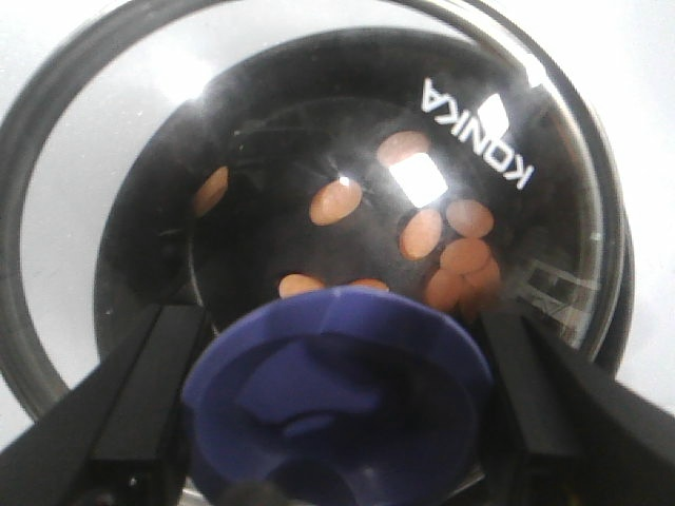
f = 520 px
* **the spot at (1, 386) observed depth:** 26 centimeters
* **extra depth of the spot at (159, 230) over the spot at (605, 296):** 5 centimeters
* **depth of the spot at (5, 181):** 12 centimeters
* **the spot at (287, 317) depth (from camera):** 8 centimeters
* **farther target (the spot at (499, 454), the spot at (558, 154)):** the spot at (558, 154)
